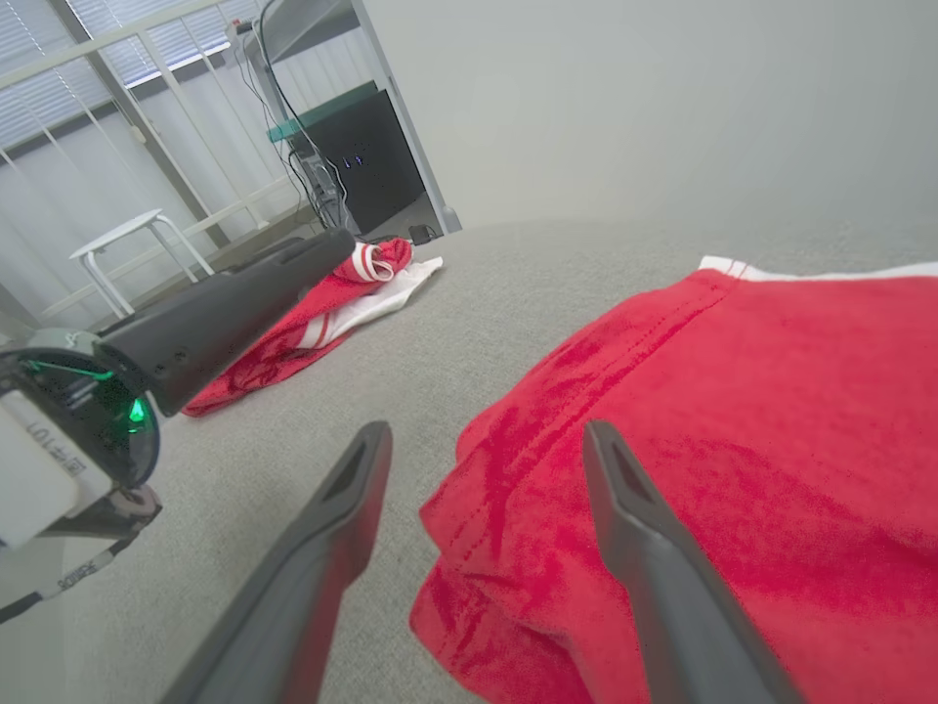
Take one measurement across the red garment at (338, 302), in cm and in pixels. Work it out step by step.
True size ~ 19.6 cm
Opposite edges: (236, 399), (406, 239)
Size in pixels = sqrt((406 - 236)**2 + (399 - 239)**2) = 233 px
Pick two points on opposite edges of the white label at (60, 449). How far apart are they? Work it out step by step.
True size ~ 2.7 cm
Opposite edges: (33, 404), (92, 502)
Size in pixels = sqrt((92 - 33)**2 + (502 - 404)**2) = 114 px
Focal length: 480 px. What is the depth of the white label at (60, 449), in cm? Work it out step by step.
Distance from the camera = focal length * true size / size in pixels = 480 * 2.7 / 114 = 11.4 cm
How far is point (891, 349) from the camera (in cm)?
11.0
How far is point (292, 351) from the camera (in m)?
0.376
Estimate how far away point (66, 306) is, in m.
2.427
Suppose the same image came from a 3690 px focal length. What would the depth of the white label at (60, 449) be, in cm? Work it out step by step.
Distance from the camera = focal length * true size / size in pixels = 3690 * 2.7 / 114 = 87.4 cm
